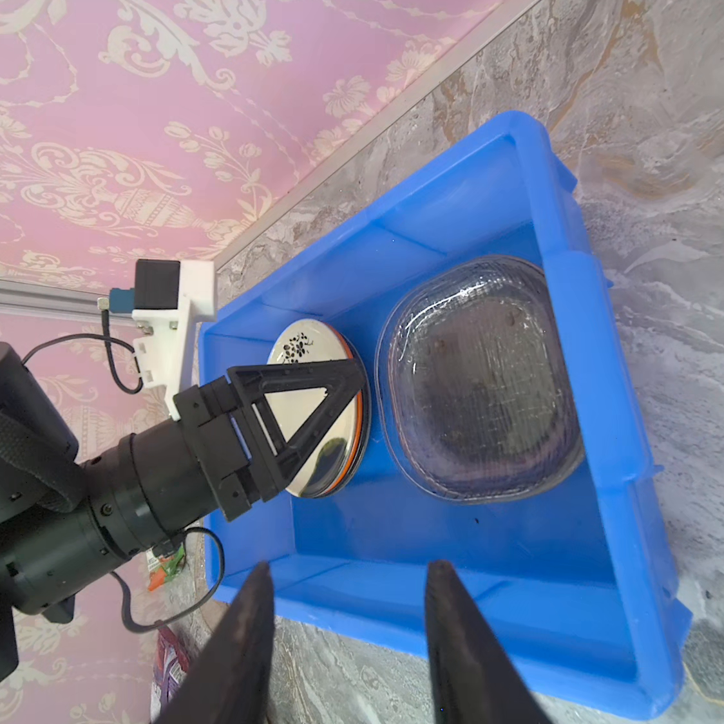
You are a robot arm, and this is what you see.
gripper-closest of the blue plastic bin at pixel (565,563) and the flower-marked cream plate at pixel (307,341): the blue plastic bin
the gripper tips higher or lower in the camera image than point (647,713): higher
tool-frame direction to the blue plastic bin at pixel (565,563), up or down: down
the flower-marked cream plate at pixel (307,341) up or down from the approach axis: down
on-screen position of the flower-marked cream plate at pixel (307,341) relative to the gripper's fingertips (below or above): above
